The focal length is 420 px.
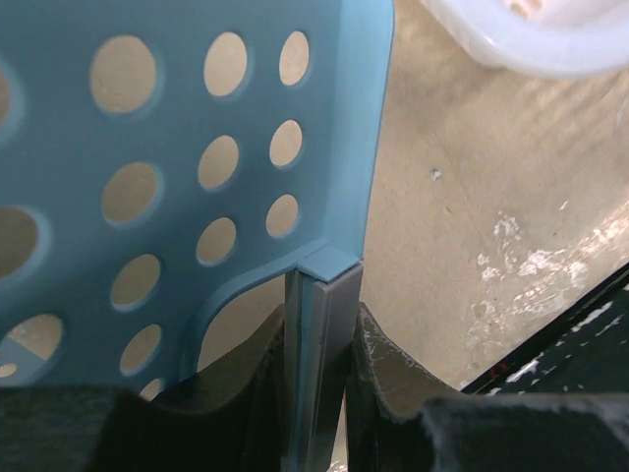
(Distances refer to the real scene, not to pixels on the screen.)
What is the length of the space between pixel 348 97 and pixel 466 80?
0.134m

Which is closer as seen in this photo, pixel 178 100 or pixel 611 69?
pixel 178 100

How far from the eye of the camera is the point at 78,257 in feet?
0.264

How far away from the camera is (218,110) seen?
0.291 feet

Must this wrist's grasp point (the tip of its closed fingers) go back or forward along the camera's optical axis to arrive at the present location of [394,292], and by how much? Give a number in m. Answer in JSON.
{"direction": "forward", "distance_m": 0.074}

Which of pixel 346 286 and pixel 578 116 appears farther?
pixel 578 116

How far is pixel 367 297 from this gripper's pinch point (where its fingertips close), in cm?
8.0

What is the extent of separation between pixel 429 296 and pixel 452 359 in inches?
1.38

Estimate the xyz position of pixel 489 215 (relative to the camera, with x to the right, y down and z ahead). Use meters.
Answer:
(0.091, -0.010, 0.213)

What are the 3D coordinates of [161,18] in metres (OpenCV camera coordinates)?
(-0.026, -0.037, 0.074)

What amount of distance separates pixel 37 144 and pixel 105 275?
0.028 metres

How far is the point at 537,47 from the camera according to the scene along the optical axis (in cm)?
11.1

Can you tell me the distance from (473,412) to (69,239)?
7.3cm

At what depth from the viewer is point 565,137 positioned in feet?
0.677

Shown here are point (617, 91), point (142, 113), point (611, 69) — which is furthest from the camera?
point (617, 91)

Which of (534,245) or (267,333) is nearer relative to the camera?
(267,333)

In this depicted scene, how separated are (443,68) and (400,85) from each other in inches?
0.95

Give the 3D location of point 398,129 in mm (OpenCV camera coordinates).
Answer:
(45, -57, 222)

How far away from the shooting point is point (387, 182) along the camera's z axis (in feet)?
0.731

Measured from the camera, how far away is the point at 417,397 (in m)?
0.070

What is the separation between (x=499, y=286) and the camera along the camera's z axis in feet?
0.695

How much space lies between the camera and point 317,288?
110 millimetres

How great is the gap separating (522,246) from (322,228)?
13.6 cm

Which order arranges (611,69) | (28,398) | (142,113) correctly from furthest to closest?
(611,69) > (142,113) > (28,398)

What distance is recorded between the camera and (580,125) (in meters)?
0.205

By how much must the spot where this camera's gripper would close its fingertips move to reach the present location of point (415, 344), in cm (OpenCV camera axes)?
(4.9, 3.1, 7.1)

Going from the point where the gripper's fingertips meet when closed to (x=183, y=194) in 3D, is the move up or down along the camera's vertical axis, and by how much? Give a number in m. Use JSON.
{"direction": "up", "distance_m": 0.035}
